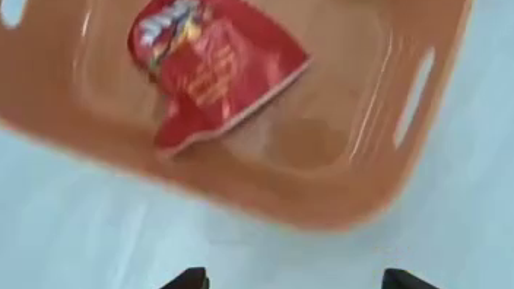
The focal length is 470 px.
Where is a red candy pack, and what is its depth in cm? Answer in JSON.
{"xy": [221, 57], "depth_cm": 18.2}
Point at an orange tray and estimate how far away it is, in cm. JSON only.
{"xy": [370, 0], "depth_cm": 18.7}
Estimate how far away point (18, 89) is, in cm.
17.3
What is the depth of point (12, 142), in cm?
22.5
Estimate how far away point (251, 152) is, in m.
0.20
